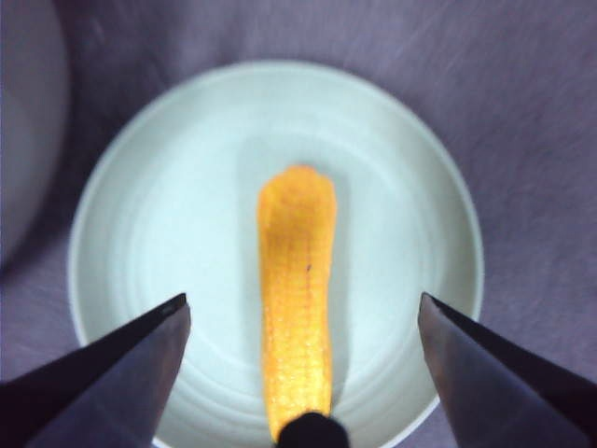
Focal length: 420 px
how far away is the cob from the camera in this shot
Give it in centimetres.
19.2 centimetres
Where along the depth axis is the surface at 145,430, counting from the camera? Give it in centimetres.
9.3 centimetres
